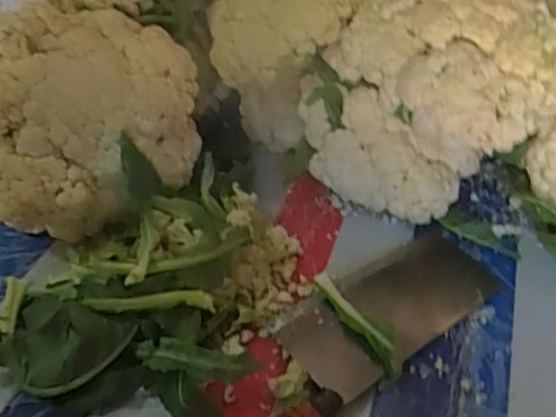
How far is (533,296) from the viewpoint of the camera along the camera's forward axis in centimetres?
51.6

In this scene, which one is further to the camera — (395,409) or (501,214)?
(501,214)

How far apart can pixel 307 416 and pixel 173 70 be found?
0.301 metres

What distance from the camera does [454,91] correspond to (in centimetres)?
48.3

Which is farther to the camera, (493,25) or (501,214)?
(501,214)

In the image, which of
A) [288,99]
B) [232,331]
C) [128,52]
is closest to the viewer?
[232,331]

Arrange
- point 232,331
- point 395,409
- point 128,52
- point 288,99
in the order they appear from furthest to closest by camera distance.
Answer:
point 288,99 > point 128,52 > point 232,331 > point 395,409

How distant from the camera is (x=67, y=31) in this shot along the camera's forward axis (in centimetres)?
54.8

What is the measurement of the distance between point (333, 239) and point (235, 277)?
4.05 inches

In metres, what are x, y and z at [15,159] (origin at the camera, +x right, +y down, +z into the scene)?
(-0.202, -0.039, 0.528)

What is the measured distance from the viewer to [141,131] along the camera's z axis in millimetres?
534

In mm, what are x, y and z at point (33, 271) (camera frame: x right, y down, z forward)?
(-195, 50, 551)

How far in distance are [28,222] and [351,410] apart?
0.294 metres

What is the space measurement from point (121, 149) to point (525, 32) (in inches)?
12.79

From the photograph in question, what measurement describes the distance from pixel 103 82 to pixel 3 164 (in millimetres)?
99

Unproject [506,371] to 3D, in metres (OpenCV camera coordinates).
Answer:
(0.166, 0.119, 0.464)

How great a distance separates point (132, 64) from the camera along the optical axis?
21.13 inches

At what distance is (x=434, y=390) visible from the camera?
45.2cm

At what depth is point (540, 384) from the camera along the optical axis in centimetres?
45.1

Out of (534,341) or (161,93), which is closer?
(534,341)

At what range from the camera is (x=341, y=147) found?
0.556 meters

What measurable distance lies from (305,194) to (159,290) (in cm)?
19.8

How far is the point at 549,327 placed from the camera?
0.490 meters
